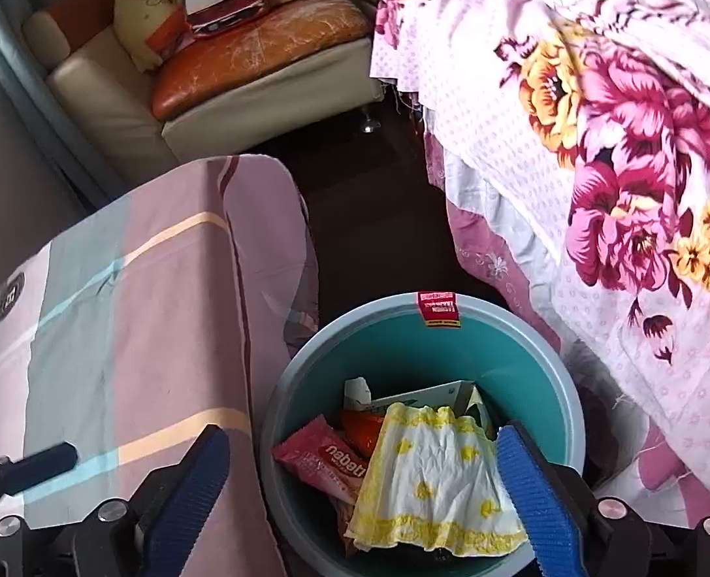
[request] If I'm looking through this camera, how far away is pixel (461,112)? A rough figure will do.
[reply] ~41 cm
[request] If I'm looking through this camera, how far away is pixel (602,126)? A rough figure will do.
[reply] ~23 cm
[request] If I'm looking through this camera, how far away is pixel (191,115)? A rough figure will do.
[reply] ~98 cm
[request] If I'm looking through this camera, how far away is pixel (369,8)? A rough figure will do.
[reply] ~118 cm
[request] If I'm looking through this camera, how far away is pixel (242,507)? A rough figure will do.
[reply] ~21 cm
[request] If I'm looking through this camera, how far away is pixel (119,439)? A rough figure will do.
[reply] ~25 cm
